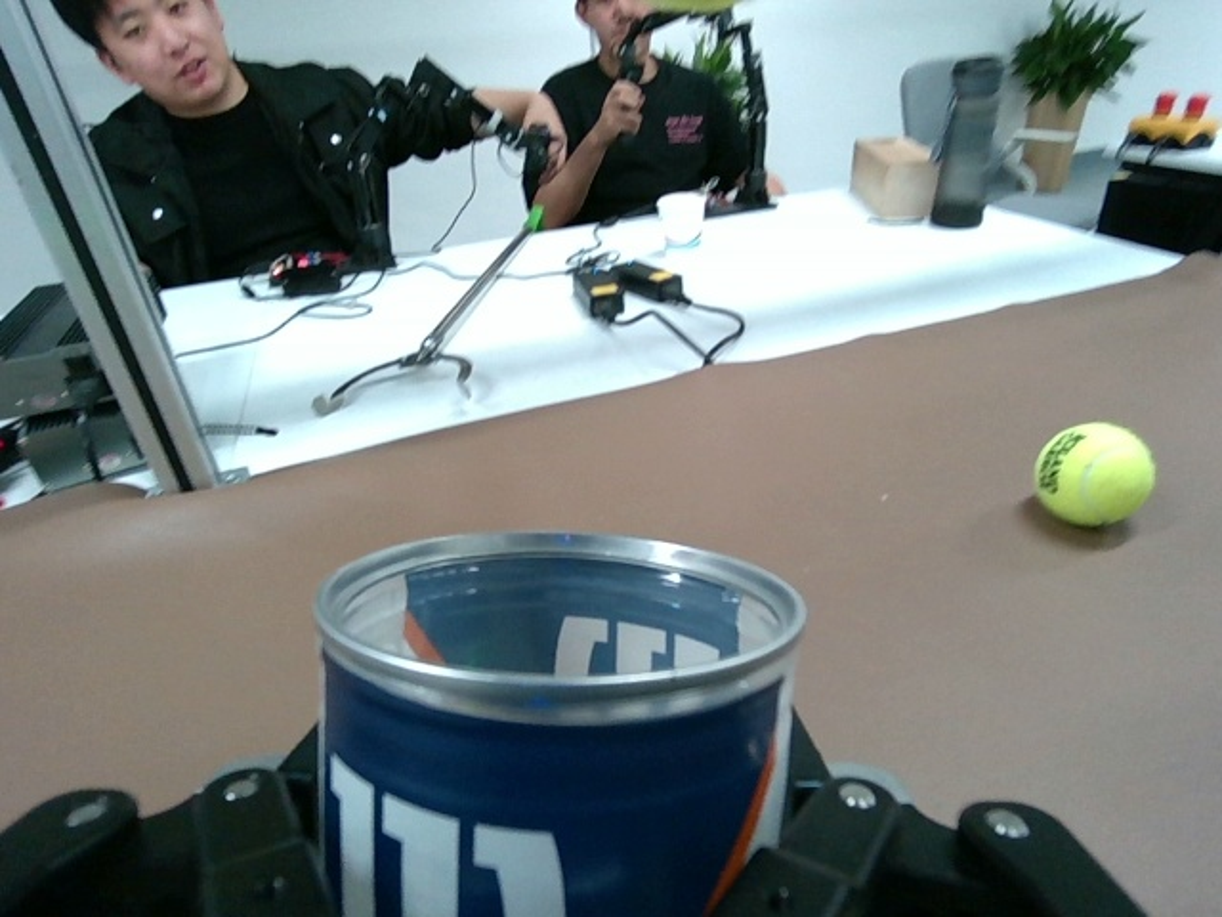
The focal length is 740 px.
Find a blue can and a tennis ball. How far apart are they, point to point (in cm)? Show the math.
Blue can: pixel (554, 734), depth ≈ 8.6 cm
Tennis ball: pixel (1093, 469), depth ≈ 46.6 cm
Gap across the image ≈ 31.1 cm
Depth gap = 46.6 - 8.6 = 38.0 cm
Straight-line distance = sqrt(gap across the image^2 + depth gap^2) = sqrt(31.1^2 + 38.0^2) = 49.1 cm
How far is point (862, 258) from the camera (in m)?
1.053
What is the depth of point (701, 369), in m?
0.747
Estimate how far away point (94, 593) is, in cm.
49.7
